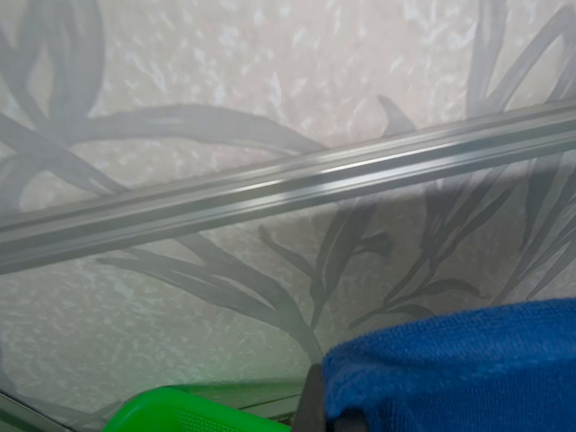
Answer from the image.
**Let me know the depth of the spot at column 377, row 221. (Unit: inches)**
approx. 12.3 inches

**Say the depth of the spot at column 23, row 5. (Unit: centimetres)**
approx. 20.4 centimetres

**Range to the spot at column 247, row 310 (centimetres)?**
approx. 38.4 centimetres

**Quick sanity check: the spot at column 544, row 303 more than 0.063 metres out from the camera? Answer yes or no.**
yes

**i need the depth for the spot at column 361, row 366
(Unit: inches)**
approx. 3.2 inches

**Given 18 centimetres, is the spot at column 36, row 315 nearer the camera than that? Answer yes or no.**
no

